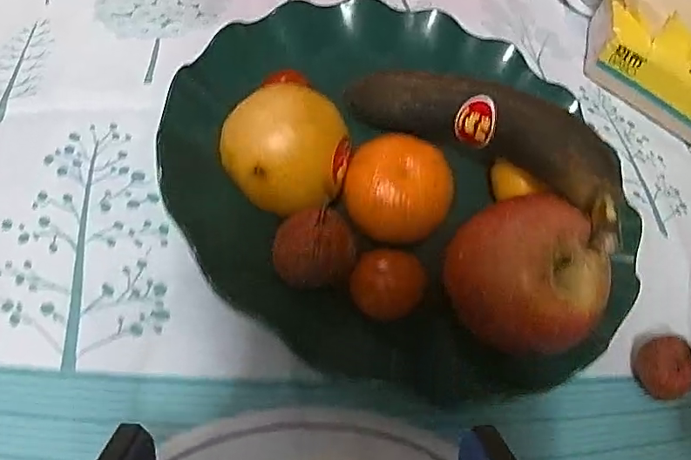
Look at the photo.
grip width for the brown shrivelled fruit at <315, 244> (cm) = 3.2
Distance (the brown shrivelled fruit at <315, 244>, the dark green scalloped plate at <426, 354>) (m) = 0.060
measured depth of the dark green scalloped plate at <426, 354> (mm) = 201
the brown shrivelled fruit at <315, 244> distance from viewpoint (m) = 0.197
